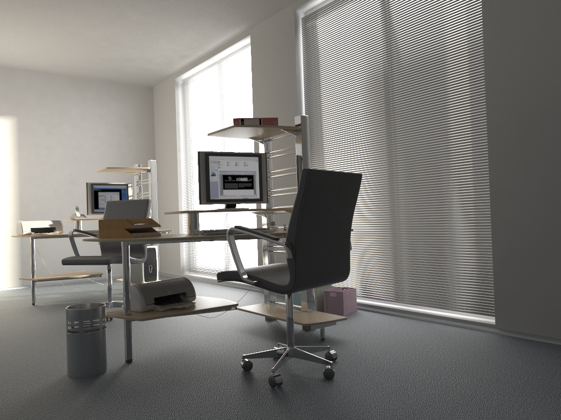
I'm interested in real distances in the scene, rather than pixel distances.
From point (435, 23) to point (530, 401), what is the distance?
2746 mm

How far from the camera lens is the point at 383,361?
2710 mm

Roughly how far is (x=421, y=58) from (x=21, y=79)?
216 inches

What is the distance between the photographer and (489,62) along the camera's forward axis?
3267mm

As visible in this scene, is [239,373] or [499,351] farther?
[499,351]

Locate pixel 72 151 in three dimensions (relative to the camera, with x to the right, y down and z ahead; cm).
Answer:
(-300, -84, 700)

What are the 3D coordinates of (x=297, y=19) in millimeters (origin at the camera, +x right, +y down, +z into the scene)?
(170, -1932, 4929)

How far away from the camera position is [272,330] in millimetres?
3564

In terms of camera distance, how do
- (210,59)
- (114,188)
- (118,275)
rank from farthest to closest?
(118,275), (210,59), (114,188)

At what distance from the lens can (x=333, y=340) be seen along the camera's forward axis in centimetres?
320

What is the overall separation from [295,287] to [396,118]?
2.22 meters

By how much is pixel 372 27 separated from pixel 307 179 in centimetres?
249

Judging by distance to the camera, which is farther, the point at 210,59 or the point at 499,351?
the point at 210,59

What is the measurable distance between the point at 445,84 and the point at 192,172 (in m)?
4.35

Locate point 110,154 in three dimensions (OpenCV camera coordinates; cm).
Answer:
(-256, -84, 733)

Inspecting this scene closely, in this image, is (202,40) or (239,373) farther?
(202,40)

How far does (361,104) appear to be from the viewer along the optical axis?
429cm

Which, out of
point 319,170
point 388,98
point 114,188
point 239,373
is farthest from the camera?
point 114,188

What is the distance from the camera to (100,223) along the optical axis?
3.02 metres

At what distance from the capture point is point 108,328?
12.5ft

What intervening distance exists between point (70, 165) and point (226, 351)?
5025 mm

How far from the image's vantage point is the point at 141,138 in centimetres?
763

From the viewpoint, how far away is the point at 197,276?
675 centimetres
